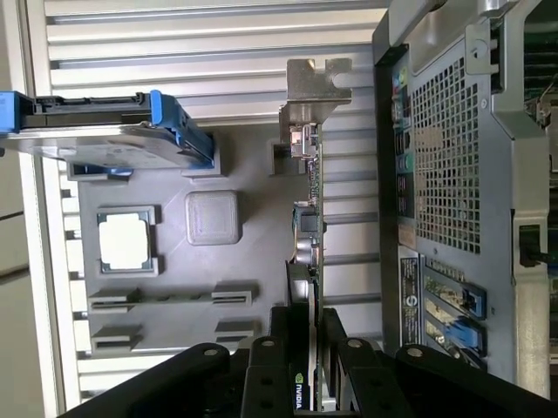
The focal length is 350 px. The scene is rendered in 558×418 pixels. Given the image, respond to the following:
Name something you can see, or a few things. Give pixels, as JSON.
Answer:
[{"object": "gpu", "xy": [309, 187]}]

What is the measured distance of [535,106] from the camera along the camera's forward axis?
0.30 meters

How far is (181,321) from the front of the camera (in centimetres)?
32.5

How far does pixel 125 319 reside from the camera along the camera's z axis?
32.4cm

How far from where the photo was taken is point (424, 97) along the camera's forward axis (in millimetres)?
244

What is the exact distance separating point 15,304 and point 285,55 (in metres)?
1.34

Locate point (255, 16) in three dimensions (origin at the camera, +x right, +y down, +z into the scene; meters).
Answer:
(-0.022, -0.182, 0.316)

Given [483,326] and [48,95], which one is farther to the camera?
[48,95]

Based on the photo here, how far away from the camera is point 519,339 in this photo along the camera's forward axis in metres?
0.16

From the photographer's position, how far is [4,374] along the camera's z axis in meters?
1.20

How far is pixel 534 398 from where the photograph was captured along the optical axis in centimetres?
8.4

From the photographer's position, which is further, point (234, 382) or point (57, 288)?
point (57, 288)

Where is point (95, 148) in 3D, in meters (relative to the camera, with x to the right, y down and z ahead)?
(-0.111, -0.039, 0.206)

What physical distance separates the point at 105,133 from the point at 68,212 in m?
0.19

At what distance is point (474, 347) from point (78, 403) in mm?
361

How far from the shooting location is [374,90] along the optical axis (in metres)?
0.31

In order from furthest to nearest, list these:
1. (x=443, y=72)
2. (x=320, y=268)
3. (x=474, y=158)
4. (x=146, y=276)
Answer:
(x=146, y=276) → (x=443, y=72) → (x=474, y=158) → (x=320, y=268)

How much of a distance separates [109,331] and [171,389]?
26.4 centimetres
